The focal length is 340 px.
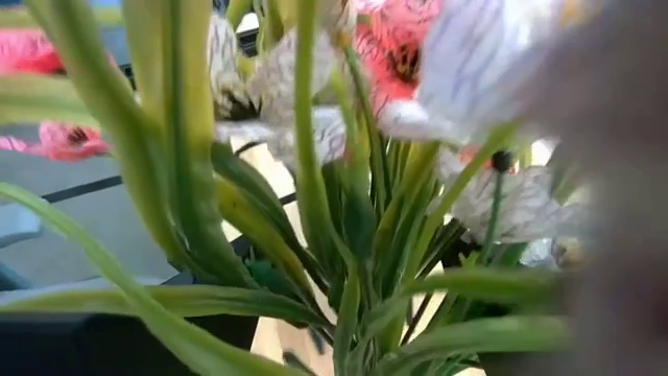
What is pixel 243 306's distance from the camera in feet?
0.261
